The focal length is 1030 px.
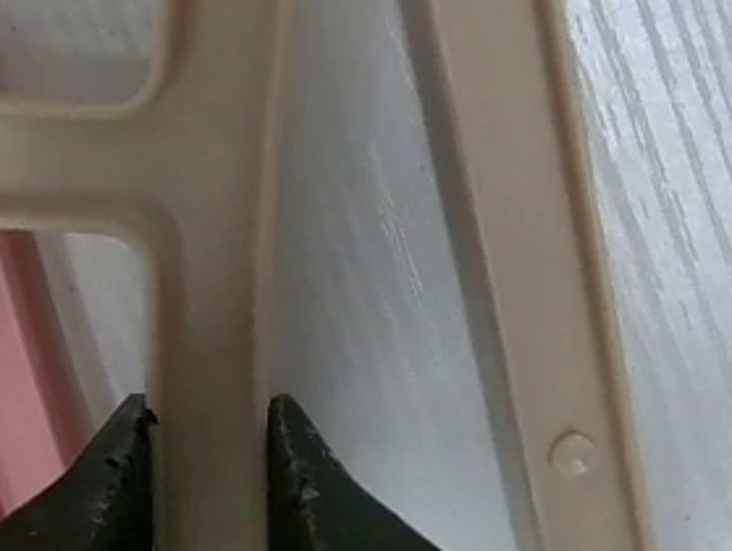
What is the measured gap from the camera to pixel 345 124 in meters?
0.133

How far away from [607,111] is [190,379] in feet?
0.210

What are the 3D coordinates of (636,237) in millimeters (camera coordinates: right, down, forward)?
(35, -5, 139)

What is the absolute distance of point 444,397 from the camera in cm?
14.6

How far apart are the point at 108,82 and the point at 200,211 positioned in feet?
0.068

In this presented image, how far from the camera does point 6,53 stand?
129mm

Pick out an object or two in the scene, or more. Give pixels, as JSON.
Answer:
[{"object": "beige hanger", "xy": [211, 32]}]

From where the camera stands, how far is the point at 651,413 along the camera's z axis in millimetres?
148

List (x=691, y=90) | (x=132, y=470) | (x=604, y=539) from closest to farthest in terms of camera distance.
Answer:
1. (x=132, y=470)
2. (x=691, y=90)
3. (x=604, y=539)

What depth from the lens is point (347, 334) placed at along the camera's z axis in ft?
0.469

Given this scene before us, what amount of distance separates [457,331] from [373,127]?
31 millimetres

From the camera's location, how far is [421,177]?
13.6 cm

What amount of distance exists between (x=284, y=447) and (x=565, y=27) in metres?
0.061

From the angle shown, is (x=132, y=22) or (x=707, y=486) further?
(x=707, y=486)

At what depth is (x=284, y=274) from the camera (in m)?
0.140

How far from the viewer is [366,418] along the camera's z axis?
147mm

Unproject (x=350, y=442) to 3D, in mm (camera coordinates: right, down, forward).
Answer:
(-3, 24, 148)
